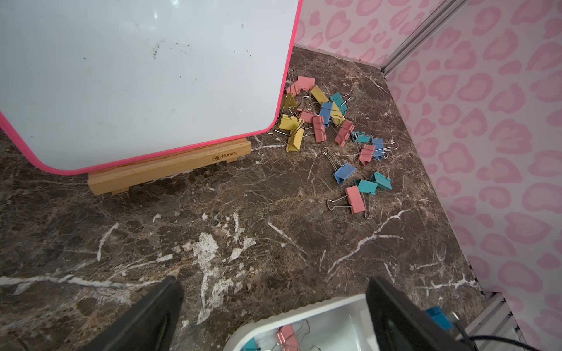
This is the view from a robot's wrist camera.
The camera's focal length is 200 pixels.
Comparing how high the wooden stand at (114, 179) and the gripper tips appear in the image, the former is higher.
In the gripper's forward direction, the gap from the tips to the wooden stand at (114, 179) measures 12.4 cm.
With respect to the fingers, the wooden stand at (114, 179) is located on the left.
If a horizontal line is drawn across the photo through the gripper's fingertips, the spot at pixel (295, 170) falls above it.
